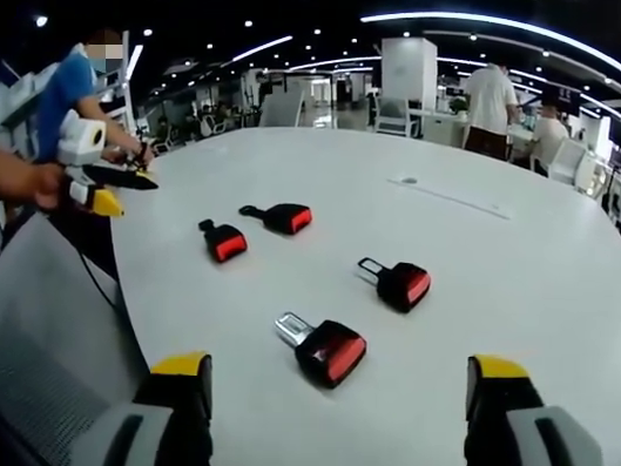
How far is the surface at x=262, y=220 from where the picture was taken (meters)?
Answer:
0.435 meters
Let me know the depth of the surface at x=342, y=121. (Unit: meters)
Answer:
5.374 meters
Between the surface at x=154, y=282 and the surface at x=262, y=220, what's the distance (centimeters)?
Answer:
21.4 centimeters
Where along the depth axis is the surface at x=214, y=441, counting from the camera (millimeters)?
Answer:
134 millimeters
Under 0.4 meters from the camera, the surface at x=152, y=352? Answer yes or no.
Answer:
yes
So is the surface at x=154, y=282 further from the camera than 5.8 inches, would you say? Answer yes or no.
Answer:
yes
